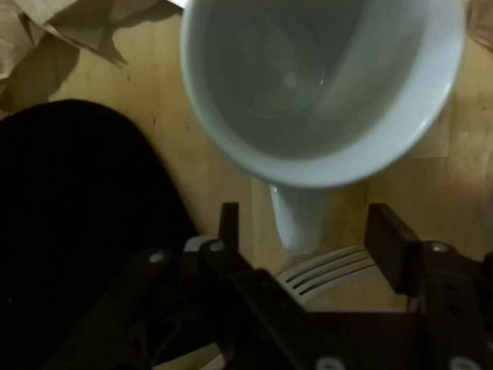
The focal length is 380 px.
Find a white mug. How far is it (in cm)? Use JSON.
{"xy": [319, 76], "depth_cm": 19.5}
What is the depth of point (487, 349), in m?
0.073
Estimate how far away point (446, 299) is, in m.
0.091
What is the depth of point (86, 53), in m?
0.189
